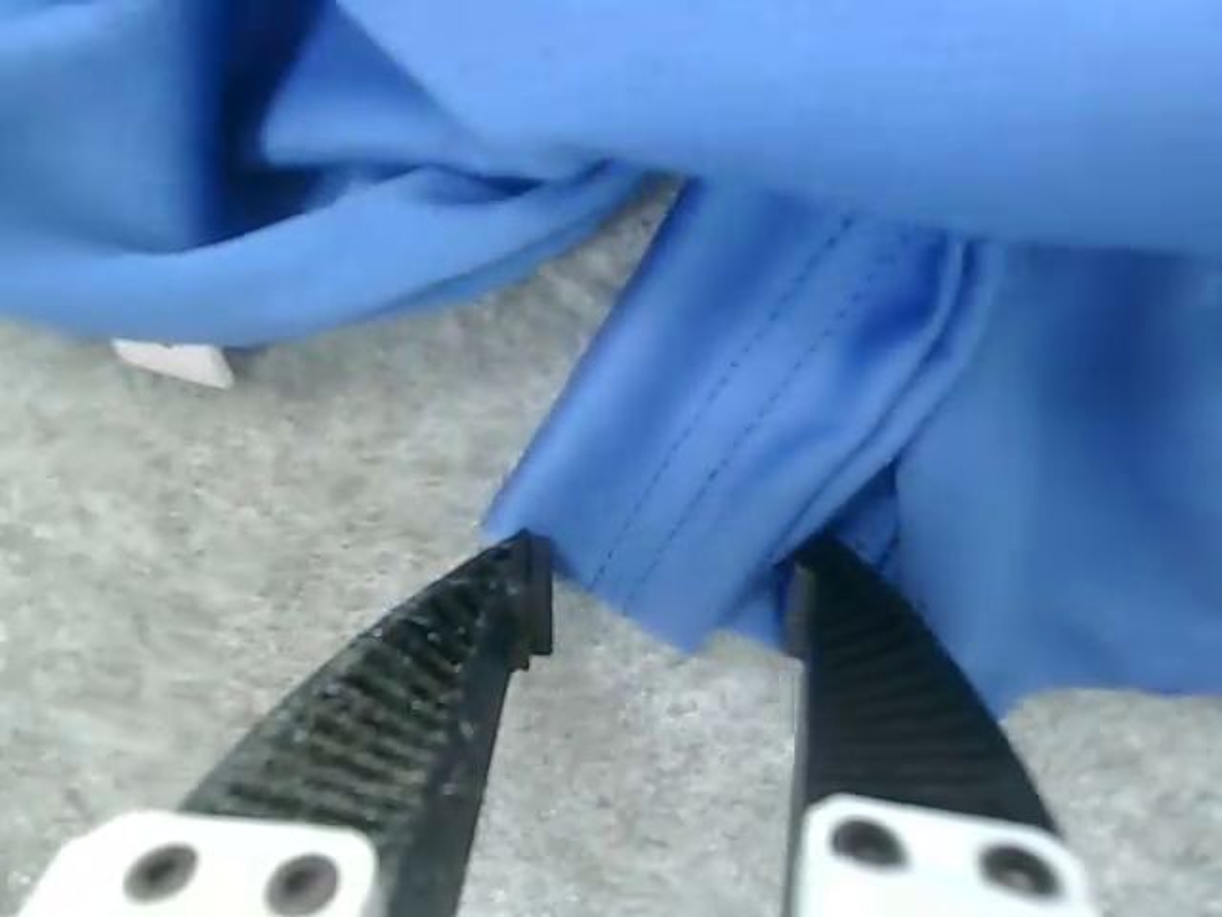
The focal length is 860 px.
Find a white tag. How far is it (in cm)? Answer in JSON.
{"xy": [174, 358], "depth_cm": 11.8}
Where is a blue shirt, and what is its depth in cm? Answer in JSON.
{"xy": [762, 478], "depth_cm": 11.4}
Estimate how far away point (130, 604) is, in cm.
13.3
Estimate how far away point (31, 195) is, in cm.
10.0
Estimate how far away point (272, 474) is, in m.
0.125
